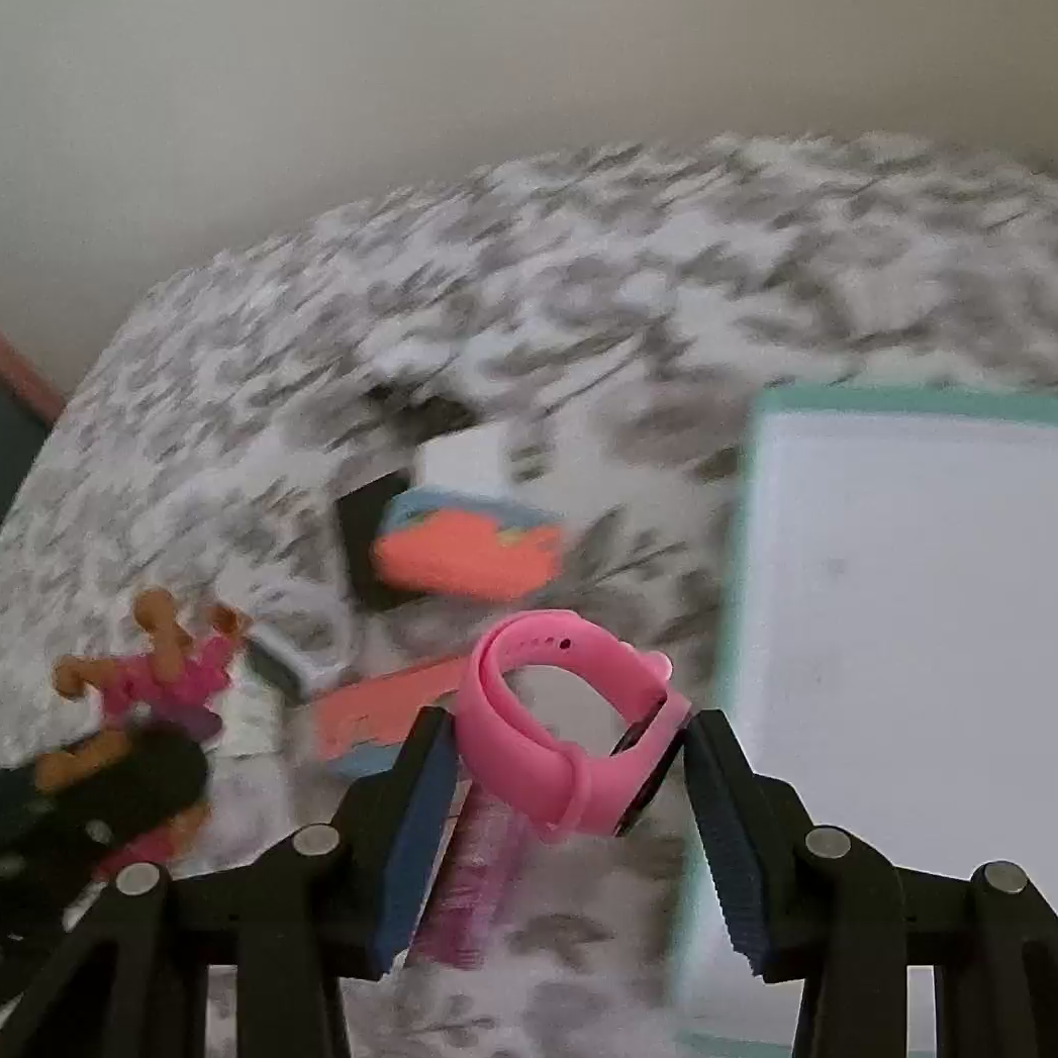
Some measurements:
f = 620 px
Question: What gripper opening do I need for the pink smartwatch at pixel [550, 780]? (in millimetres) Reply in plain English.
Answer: The estimated width of the pink smartwatch at pixel [550, 780] is 41 mm.

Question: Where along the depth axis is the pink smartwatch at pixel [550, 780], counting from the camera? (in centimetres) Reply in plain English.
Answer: The pink smartwatch at pixel [550, 780] appears at a camera distance of 10 cm.

